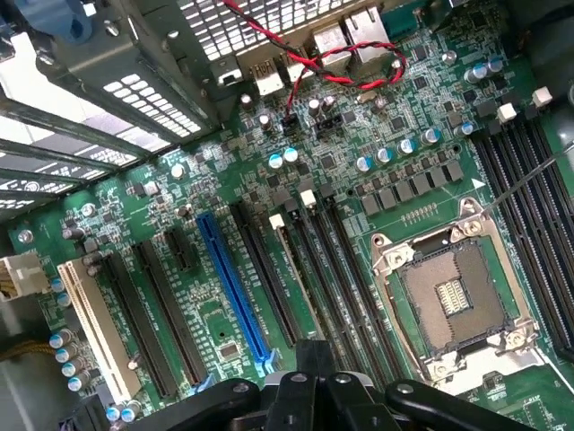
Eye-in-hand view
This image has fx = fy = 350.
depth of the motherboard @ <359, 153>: 20.6 centimetres
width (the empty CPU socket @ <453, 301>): 4.9 centimetres
